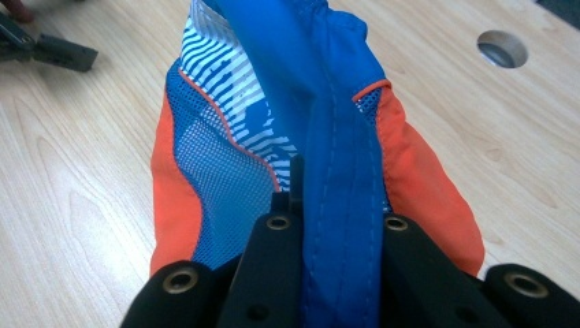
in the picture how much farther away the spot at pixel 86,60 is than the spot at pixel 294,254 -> Roughly 189 mm.
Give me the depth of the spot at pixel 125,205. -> Around 221 mm.
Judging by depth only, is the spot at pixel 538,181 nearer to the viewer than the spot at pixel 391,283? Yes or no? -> no
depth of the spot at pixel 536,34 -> It's roughly 305 mm from the lens.
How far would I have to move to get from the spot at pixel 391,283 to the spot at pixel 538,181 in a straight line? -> approx 256 mm
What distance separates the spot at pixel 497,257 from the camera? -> 218 mm.
